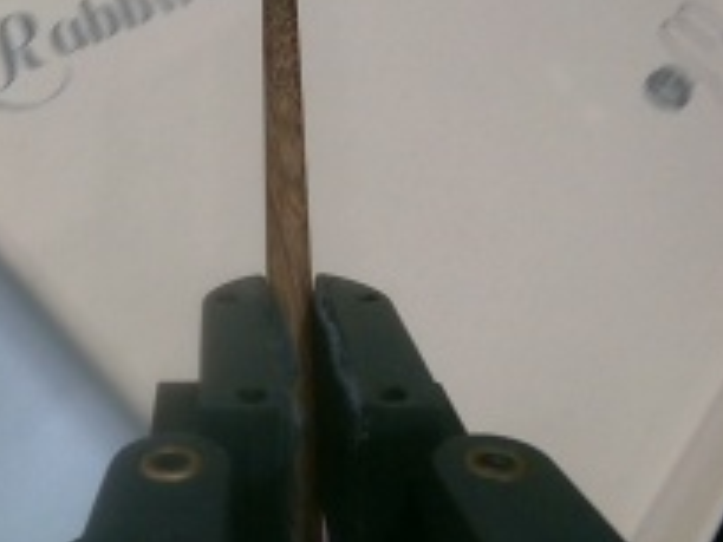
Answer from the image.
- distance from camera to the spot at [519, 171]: 10.6 inches
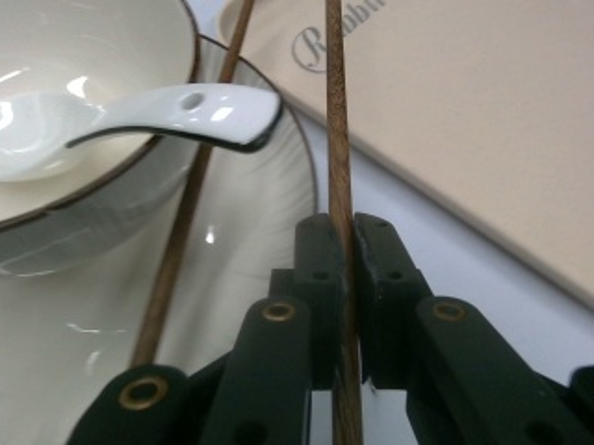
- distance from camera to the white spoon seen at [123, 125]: 3.9 inches
